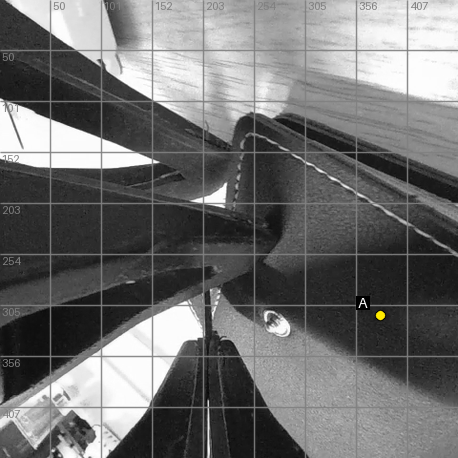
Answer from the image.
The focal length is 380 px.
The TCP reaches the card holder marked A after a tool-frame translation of 3.6 centimeters right, 2.2 centimeters up and 1.0 centimeters back.
